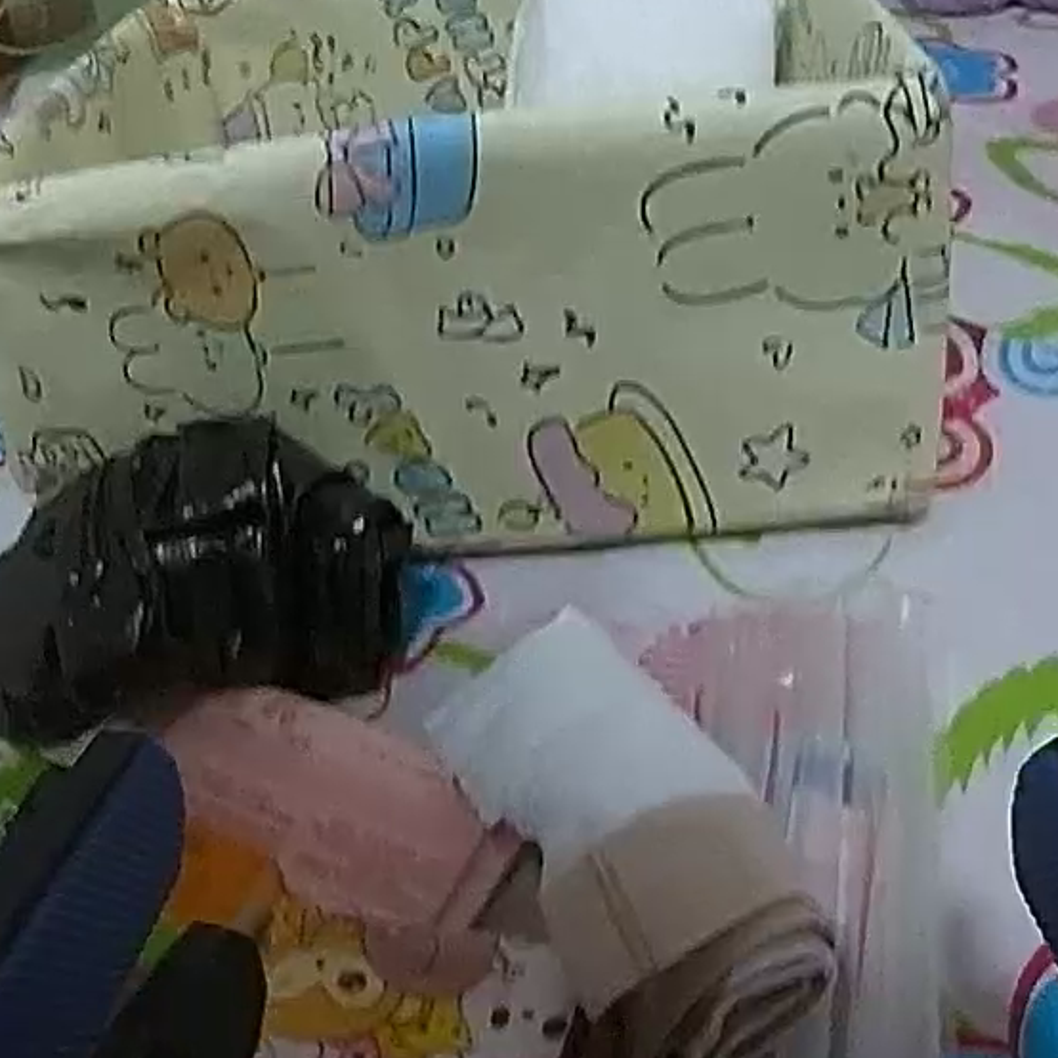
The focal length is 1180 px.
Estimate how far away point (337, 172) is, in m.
0.19
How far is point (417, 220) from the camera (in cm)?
19.8
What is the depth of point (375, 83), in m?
0.33
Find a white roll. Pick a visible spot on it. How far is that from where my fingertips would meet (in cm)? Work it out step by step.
Where the fingertips would meet: at (605, 754), depth ≈ 12.9 cm
White roll: at (600, 31), depth ≈ 29.6 cm
Ahead = object depth - fingertip depth = 29.6 - 12.9 = 16.7 cm
Right of the fingertips ≈ 0.0 cm
Down from the fingertips ≈ -14.1 cm
Straight-line distance = √(ahead² + right² + down²) = √(16.7² + 0.0² + (-14.1)²) = 21.9 cm
